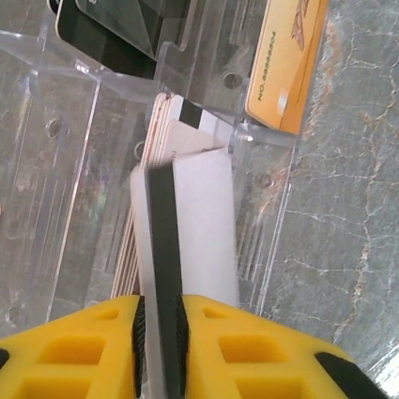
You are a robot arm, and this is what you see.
- side offset from the gripper to the gold card located at 291,42 (cm): right by 5
- forward distance from the gripper tips along the tool axis to the white card located at 201,221 (cm): 3
- lateral correction for the white card located at 201,221: right
- wrist image vertical delta from the tool axis to the gold card located at 291,42 (cm): up by 6
